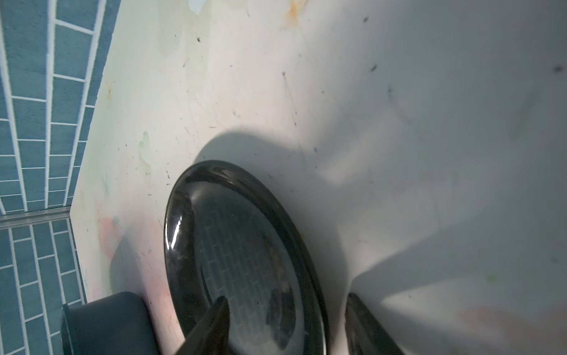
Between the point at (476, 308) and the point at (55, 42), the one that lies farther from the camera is the point at (55, 42).
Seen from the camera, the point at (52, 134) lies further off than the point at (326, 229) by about 31.7 centimetres.
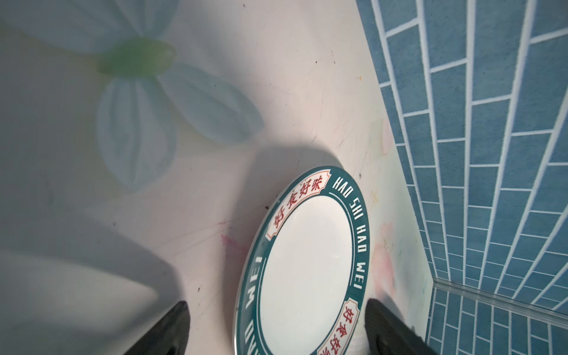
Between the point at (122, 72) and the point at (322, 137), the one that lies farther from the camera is the point at (322, 137).
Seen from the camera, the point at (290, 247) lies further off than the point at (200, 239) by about 5.3 centimetres.
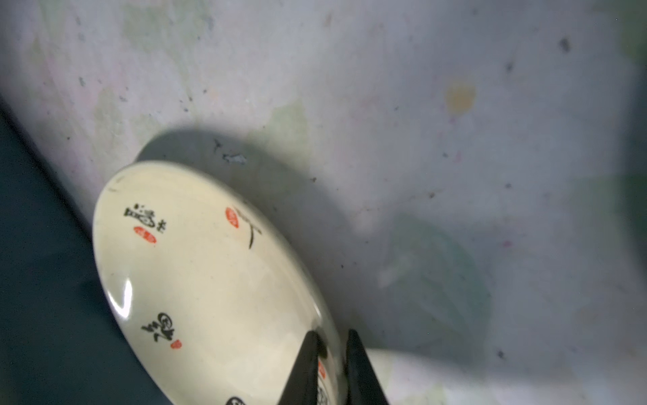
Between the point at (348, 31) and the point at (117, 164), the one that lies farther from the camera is the point at (117, 164).
